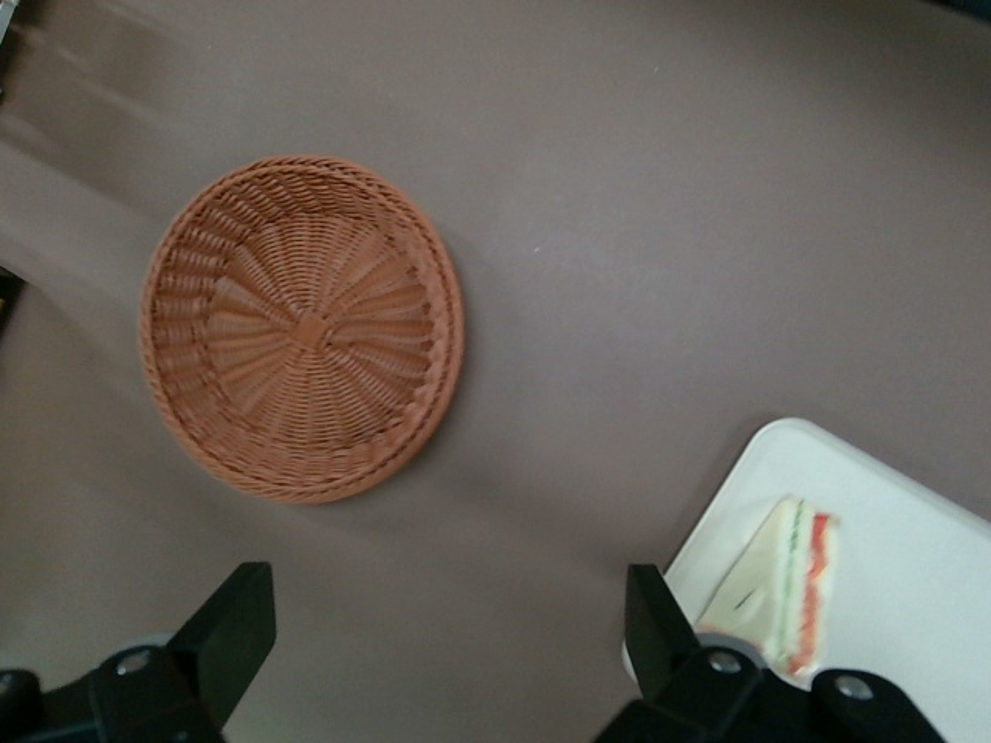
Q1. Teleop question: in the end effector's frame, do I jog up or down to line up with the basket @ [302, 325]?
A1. up

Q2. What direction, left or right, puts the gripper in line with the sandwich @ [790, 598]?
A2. right

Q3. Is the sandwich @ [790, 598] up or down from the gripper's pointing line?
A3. down

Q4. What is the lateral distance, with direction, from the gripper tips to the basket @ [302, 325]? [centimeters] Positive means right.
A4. -16.5

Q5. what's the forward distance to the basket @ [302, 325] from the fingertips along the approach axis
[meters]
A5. 0.396

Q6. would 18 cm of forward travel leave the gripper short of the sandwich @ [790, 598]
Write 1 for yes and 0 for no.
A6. 1

